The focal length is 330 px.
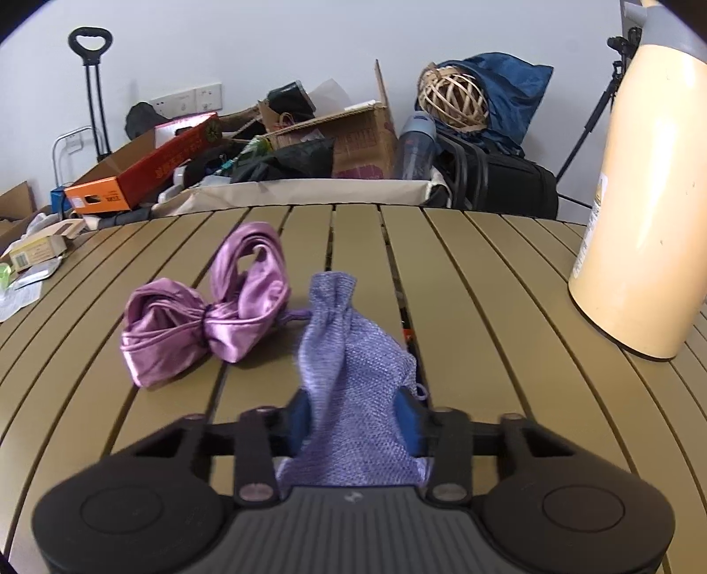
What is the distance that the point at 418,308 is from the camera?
0.806 ft

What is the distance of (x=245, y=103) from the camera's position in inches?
31.14

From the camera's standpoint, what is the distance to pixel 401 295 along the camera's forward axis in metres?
0.270

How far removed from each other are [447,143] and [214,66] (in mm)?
774

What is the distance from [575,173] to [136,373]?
1243mm

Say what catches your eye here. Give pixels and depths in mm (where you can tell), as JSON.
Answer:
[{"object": "tall cream flask", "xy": [650, 199]}, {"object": "slatted table", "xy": [464, 287], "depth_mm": 270}, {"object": "pink satin bow-shaped cloth", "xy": [208, 314], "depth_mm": 186}, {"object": "lilac knitted pouch", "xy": [349, 353], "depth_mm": 169}]

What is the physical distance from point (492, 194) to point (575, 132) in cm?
65.6

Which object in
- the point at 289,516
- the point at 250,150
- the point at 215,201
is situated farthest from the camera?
the point at 250,150

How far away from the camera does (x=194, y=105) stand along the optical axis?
2.531 ft

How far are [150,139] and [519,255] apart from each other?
0.904 metres

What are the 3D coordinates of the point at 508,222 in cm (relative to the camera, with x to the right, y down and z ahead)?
(21.3, -13.3, 41.0)

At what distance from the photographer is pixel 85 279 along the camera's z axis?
296 millimetres

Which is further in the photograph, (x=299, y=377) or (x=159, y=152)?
(x=159, y=152)

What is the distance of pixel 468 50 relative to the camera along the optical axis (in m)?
0.688

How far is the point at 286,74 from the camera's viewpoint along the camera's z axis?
744 millimetres

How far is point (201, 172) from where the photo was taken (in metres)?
0.528

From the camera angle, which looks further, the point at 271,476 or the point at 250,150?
the point at 250,150

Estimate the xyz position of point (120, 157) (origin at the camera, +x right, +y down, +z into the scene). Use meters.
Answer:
(-0.578, -0.394, 0.582)
